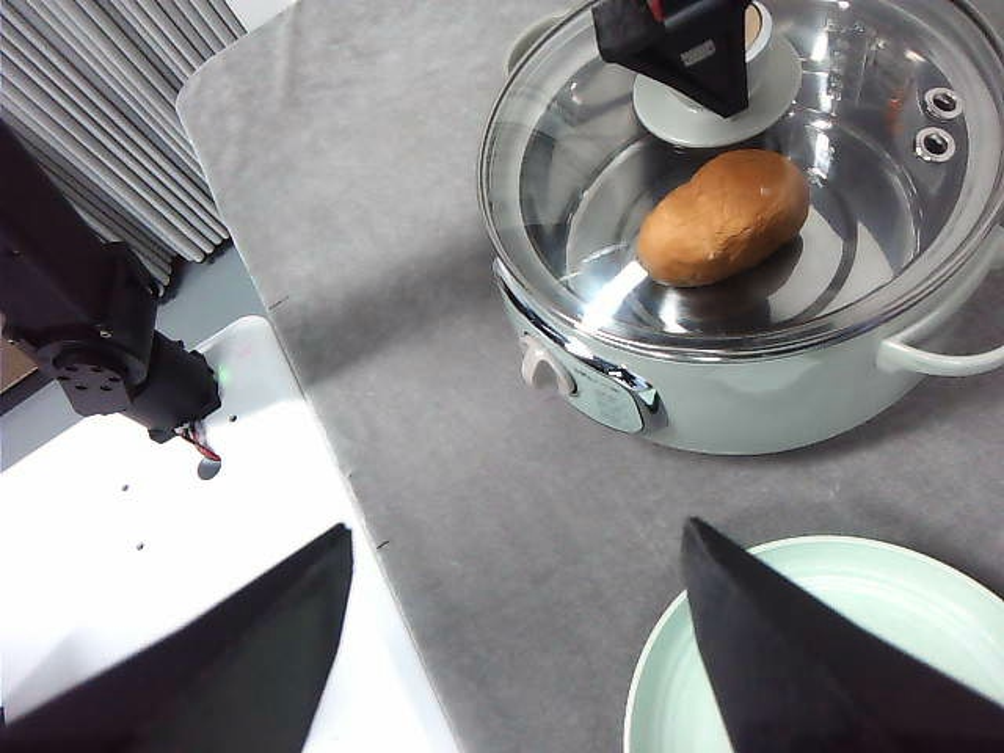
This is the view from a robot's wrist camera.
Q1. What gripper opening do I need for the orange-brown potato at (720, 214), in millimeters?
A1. Roughly 59 millimeters

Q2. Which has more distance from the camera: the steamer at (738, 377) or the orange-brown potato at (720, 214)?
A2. The orange-brown potato

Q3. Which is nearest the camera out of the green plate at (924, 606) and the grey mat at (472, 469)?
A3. The green plate

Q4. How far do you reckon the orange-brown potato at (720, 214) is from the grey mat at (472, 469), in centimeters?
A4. Roughly 21.3 centimeters

